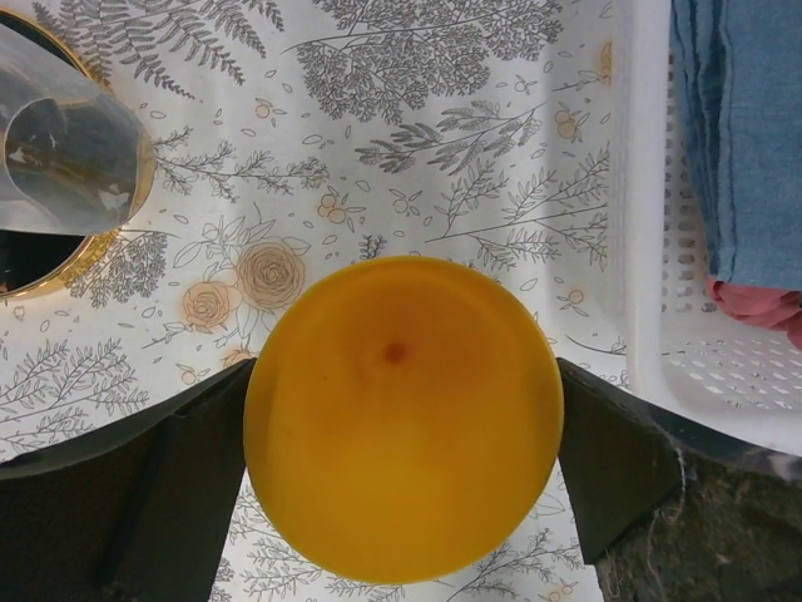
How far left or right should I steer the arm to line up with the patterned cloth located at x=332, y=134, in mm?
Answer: The left-right offset of the patterned cloth located at x=332, y=134 with respect to the end effector is 42 mm left.
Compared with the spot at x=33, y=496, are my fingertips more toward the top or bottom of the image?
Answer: The fingertips are closer to the top edge than the spot at x=33, y=496.
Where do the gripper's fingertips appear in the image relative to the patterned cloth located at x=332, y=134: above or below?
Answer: The gripper's fingertips appear below the patterned cloth located at x=332, y=134 in the image.
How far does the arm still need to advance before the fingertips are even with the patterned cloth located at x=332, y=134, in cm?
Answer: Projected onto the approach axis, the distance from the fingertips to the patterned cloth located at x=332, y=134 comes to 17.3 cm.
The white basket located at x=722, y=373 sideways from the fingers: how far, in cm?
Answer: The side-to-side move that centers the gripper on the white basket located at x=722, y=373 is 15.2 cm right.
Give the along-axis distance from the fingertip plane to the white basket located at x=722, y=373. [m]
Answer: The forward distance from the fingertips along the tool axis to the white basket located at x=722, y=373 is 0.043 m.
